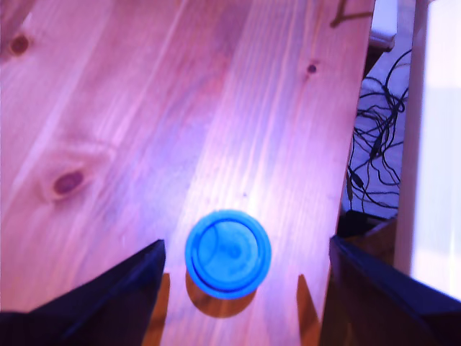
Question: How far is the pine counter at <145, 108> from me, looking through this camera?
Answer: approx. 19.9 centimeters

Question: I'm about to grab the single blue coffee capsule at <228, 252>. How wide is it?
Answer: approx. 3.6 centimeters

Question: distance from camera to the single blue coffee capsule at <228, 252>?
Answer: approx. 13.6 centimeters

